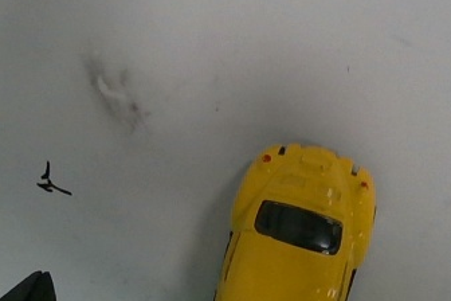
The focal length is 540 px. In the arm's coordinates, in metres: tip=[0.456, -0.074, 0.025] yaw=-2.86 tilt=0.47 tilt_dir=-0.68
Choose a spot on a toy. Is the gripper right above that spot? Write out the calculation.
Toy: at (304, 204)
Going straight down, the gripper lands at: (299, 203)
Offset right in the image ≈ 0.001 m
Offset up in the image ≈ -0.001 m
Image right, in the arm's axes = (cos(yaw), sin(yaw)) = (cos(-2.86), sin(-2.86)) = (-0.961, -0.278)
Image up, in the arm's axes = (-sin(yaw), cos(yaw)) = (0.278, -0.961)
Move = offset right * image right + offset up * image up = 0.001 * (-0.961, -0.278) + (-0.001) * (0.278, -0.961) = (-0.001, 0.001) m
Target = tip + move = (0.456, -0.074) + (-0.001, 0.001) = (0.455, -0.073) m
Length of the move = sqrt((-0.001)^2 + 0.001^2) = 0.001 m
Lined up (within 0.02 m)? 0.001 < 0.02, so yes
